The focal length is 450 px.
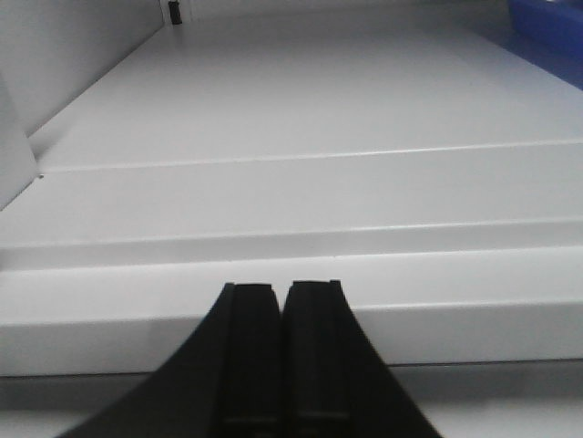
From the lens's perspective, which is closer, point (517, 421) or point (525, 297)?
point (525, 297)

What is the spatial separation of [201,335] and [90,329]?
6.4cm

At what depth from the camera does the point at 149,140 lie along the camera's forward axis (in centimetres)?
23.0

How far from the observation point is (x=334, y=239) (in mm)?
152

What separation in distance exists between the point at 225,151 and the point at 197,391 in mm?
153

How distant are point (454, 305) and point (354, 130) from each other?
0.113 m

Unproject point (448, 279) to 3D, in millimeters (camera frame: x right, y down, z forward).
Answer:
(51, 25, 138)

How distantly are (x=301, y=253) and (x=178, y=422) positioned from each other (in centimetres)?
9.1

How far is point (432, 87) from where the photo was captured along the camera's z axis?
10.79 inches

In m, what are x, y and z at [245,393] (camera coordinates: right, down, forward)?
(-0.006, 0.033, 0.076)

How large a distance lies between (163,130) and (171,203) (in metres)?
0.082

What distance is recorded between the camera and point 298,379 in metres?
0.076

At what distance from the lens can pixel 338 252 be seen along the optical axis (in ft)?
0.499

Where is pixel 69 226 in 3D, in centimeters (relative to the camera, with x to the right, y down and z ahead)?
(-7.6, 1.0, 16.2)

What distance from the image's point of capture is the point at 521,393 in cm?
17.7

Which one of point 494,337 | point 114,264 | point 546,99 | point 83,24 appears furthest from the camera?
point 83,24

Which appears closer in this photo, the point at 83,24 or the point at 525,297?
the point at 525,297

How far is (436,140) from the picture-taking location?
208mm

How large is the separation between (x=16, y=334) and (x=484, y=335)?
0.139 meters

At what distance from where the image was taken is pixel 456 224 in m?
0.150

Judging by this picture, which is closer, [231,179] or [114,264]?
[114,264]

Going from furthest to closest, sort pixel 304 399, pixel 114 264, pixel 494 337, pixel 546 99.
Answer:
1. pixel 546 99
2. pixel 114 264
3. pixel 494 337
4. pixel 304 399

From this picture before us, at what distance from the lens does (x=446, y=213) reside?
15.5 centimetres
